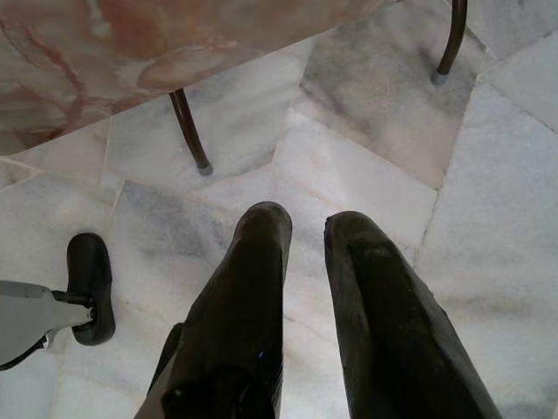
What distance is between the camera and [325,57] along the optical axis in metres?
0.659

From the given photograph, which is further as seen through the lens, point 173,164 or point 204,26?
point 173,164

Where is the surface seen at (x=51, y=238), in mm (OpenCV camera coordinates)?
(-410, 52, 639)

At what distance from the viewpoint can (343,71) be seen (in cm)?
66.0

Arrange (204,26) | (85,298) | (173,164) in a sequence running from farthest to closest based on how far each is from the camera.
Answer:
(173,164), (85,298), (204,26)

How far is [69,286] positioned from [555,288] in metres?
0.878

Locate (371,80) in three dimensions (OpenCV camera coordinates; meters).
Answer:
(0.173, -0.241, 0.661)

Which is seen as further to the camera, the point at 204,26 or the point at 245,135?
the point at 245,135

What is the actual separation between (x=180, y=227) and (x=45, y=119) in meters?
0.331

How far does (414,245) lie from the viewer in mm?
659

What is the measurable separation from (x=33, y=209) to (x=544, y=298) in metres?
0.955

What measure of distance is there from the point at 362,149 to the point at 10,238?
0.658 metres

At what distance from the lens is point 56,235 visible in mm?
639

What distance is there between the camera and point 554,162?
672 mm

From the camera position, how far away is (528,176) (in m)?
0.670

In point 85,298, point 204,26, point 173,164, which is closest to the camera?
point 204,26

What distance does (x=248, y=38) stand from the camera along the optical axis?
0.344 m

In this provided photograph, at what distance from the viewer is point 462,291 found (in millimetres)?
660

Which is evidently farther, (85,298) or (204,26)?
(85,298)

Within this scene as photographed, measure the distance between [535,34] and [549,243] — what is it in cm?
39.6

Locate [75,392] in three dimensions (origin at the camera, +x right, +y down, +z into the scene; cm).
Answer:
(-35.7, 32.2, 62.6)

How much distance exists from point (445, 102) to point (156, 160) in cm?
54.8

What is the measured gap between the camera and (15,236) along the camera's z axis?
63.6 centimetres
